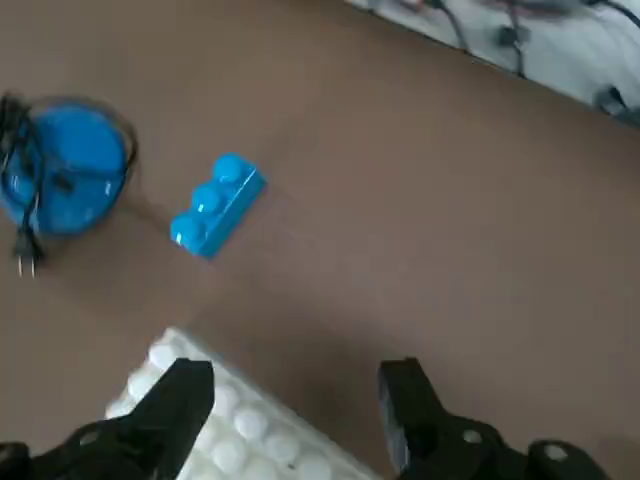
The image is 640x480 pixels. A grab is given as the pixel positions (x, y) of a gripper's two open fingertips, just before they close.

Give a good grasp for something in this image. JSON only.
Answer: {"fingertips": [[195, 180], [246, 235]]}

